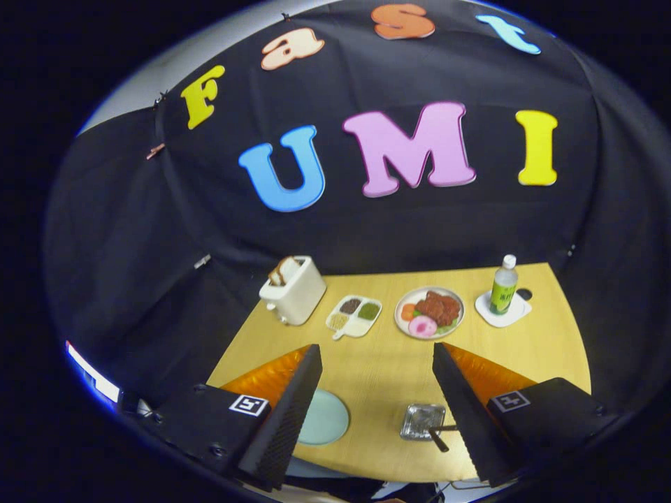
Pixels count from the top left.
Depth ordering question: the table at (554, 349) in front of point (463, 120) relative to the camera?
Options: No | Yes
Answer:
Yes
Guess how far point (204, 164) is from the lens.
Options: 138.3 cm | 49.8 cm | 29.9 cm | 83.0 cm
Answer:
83.0 cm
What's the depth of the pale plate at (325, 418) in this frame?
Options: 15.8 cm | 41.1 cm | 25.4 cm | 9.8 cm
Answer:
41.1 cm
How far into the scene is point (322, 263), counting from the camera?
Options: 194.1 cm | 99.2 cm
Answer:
99.2 cm
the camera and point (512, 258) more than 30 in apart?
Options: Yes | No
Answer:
No
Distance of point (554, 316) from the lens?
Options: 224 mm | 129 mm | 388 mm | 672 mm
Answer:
388 mm
